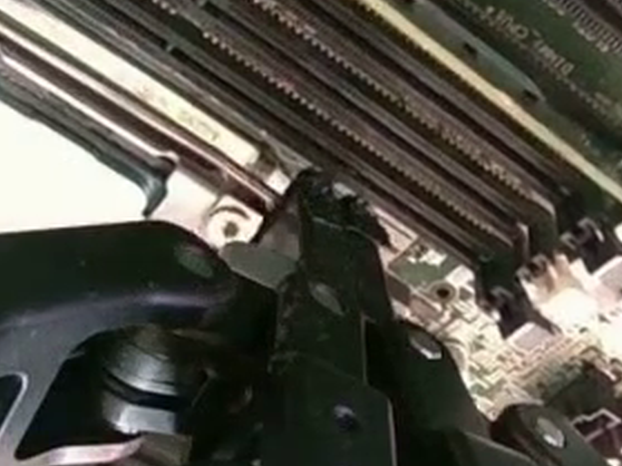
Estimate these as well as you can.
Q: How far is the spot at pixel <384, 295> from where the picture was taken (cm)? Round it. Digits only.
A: 13
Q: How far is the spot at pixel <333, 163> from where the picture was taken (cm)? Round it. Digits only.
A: 16
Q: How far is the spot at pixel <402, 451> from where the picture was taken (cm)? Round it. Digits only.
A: 10
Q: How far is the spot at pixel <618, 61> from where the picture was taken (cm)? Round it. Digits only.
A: 15
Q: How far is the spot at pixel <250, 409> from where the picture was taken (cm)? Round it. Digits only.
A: 10
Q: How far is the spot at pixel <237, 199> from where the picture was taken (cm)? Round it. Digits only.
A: 16
